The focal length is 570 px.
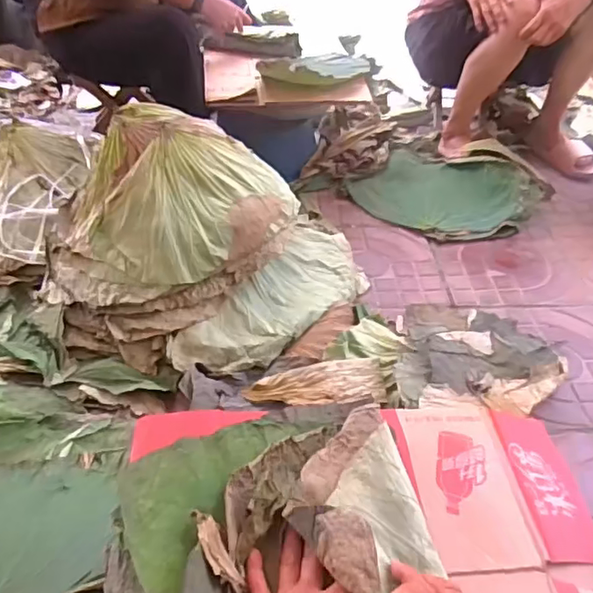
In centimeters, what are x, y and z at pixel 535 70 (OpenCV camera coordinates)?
(69.3, -65.5, 163.9)

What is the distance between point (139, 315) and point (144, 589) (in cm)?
56.5

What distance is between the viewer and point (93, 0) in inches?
50.72

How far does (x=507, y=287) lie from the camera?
119.8cm

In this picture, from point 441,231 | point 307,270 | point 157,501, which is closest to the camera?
point 157,501

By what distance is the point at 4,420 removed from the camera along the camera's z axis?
864 mm

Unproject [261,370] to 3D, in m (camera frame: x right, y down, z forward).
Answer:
(-0.060, 0.127, 0.972)

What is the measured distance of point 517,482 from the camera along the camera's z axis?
0.58 meters

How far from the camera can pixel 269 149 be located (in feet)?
4.96

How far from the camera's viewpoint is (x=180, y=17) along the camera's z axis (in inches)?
46.83

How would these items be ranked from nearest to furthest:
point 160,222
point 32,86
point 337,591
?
1. point 337,591
2. point 160,222
3. point 32,86

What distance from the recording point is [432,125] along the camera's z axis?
1.70 metres

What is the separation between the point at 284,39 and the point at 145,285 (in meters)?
0.81

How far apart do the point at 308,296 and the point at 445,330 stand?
25.8 cm

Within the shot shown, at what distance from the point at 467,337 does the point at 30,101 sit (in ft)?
5.14

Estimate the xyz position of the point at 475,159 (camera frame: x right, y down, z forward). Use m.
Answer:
(0.467, -0.359, 1.480)

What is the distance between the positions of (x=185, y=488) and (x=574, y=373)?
775 mm

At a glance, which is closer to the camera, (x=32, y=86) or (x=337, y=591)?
(x=337, y=591)

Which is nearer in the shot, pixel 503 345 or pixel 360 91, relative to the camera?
pixel 503 345

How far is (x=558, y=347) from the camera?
3.384 ft

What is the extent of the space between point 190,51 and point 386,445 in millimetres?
1001

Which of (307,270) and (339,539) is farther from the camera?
(307,270)

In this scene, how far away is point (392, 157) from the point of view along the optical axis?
1562 mm
